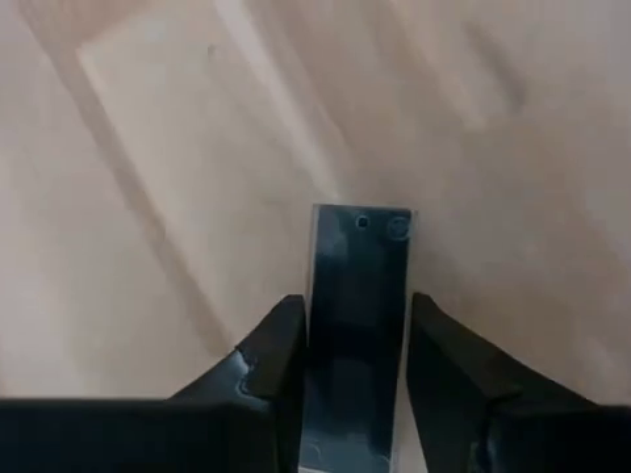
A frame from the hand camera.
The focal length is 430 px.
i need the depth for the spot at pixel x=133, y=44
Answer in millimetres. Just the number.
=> 129
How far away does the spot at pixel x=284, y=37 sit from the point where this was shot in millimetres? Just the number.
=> 124
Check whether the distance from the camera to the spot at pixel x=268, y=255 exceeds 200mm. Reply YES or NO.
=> NO
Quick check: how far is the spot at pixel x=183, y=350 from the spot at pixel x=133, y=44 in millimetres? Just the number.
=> 94
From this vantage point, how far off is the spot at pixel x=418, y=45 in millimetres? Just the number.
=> 119
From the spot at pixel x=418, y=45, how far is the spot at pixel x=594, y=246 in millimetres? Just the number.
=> 73
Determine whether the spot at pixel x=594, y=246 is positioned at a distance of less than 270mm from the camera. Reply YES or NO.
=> YES
